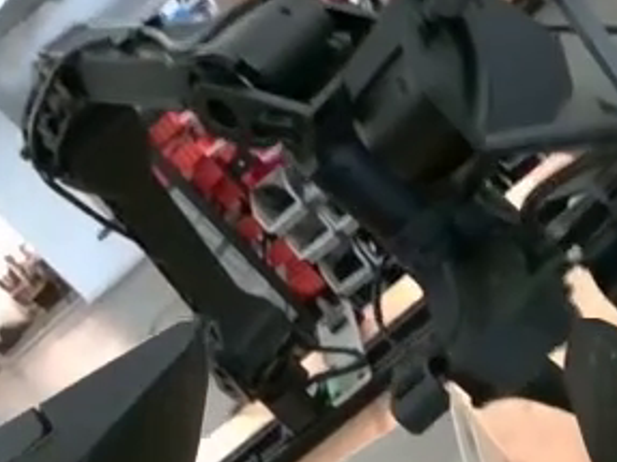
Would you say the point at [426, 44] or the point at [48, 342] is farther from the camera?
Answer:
The point at [48, 342]
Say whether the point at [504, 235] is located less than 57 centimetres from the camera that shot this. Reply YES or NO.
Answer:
YES
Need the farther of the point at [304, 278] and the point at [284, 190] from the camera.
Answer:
The point at [304, 278]
